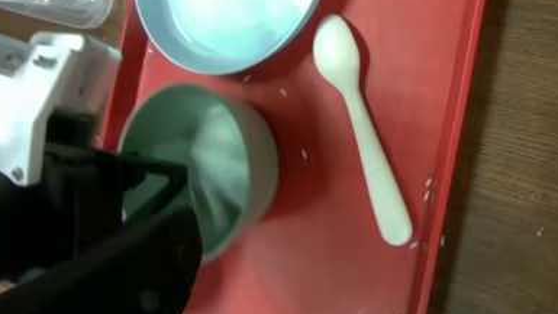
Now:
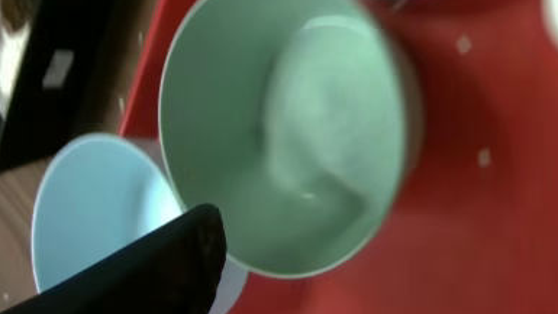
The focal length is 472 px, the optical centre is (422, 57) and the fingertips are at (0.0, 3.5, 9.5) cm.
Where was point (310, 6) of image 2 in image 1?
[201, 103]
